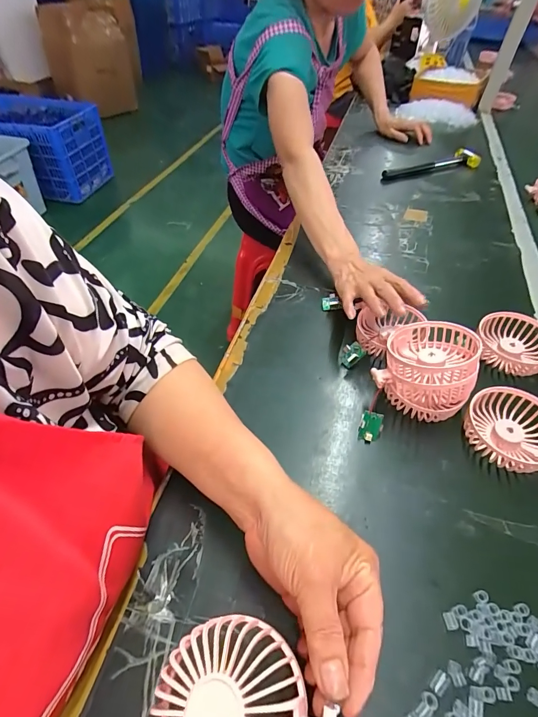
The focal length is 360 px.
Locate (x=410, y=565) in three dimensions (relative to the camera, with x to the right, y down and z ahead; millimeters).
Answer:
(123, 180, 316)

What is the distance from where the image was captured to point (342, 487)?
36.4cm

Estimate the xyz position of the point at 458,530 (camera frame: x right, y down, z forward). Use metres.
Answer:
(0.173, 0.157, 0.332)

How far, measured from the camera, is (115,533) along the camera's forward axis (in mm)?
268

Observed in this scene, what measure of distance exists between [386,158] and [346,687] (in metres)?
0.98

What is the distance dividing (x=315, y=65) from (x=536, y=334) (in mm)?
621

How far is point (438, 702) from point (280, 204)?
3.076ft

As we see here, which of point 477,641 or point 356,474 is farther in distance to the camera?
point 356,474

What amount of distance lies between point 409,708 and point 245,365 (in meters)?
0.34

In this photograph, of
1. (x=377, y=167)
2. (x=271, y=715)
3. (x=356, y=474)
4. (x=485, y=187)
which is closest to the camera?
(x=271, y=715)

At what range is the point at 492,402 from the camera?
1.328ft

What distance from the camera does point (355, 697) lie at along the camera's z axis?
0.670 ft

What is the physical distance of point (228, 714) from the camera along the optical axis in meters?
0.20

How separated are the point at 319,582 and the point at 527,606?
19.4cm

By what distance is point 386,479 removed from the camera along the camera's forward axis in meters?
0.37

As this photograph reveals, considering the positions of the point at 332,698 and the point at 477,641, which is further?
the point at 477,641

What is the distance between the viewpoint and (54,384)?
243mm

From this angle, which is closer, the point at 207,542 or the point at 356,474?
the point at 207,542

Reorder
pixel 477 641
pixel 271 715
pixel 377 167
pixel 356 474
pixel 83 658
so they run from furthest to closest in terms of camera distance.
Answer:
pixel 377 167 → pixel 356 474 → pixel 477 641 → pixel 83 658 → pixel 271 715

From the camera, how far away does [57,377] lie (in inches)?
9.46

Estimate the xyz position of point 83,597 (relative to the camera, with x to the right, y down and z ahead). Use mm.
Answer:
(-120, 155, 235)

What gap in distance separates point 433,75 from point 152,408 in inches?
53.54

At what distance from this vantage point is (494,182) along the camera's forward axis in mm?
750
